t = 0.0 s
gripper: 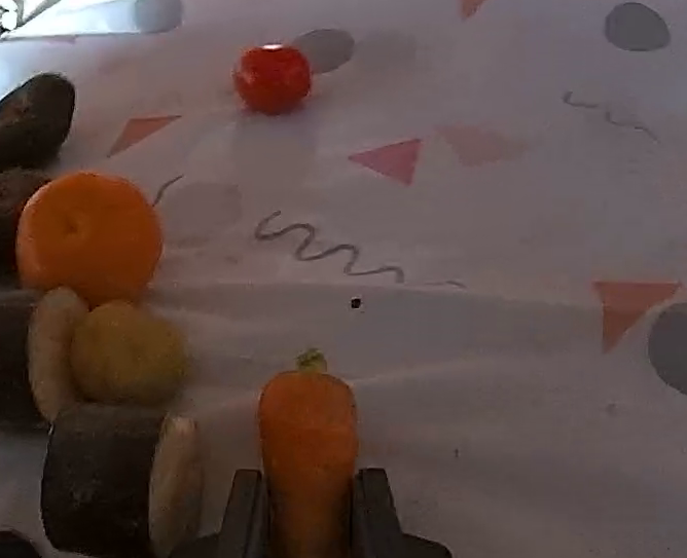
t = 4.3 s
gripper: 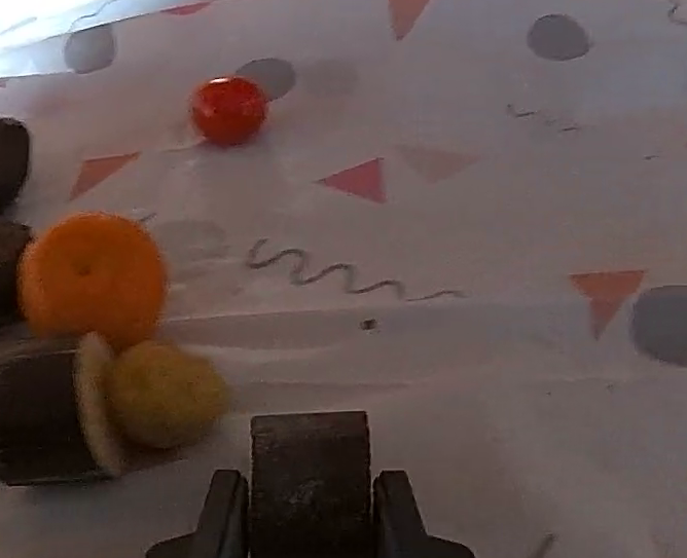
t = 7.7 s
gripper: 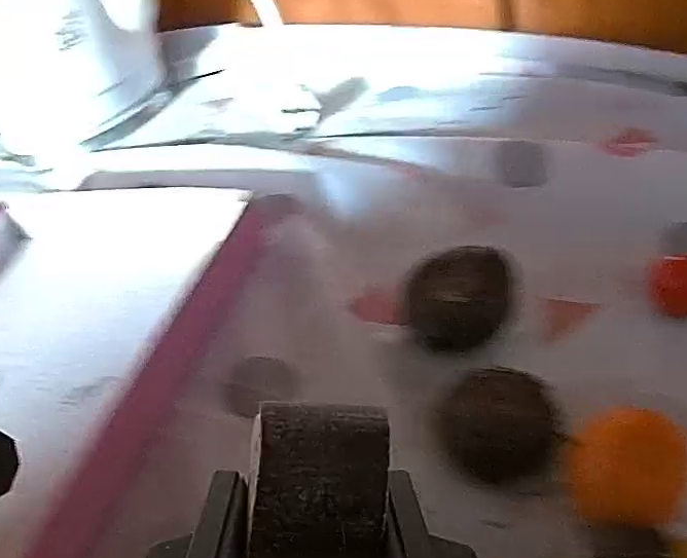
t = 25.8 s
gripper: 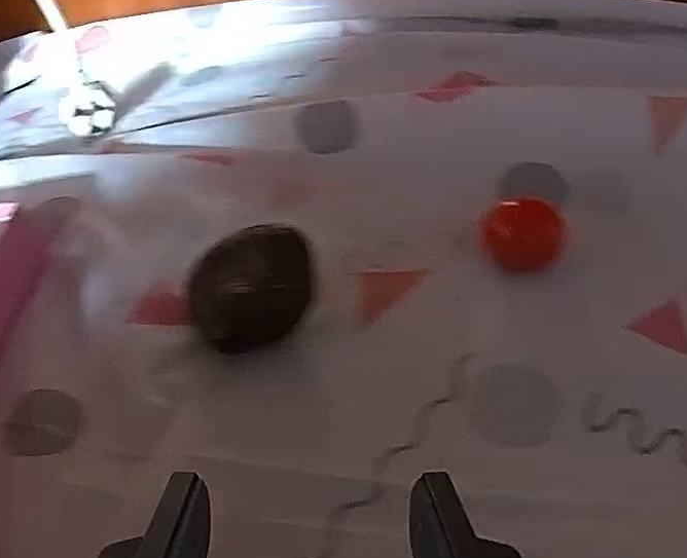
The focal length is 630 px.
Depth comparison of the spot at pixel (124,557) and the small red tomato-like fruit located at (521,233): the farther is the small red tomato-like fruit located at (521,233).
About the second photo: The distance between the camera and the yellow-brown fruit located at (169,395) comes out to 13.5 centimetres.
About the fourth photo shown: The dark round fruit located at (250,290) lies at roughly 20.3 centimetres from the camera.
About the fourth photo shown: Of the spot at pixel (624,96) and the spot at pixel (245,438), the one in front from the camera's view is the spot at pixel (245,438).
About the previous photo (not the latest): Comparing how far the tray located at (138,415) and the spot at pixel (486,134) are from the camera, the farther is the spot at pixel (486,134).
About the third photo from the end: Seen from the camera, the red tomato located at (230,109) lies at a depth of 23.4 centimetres.
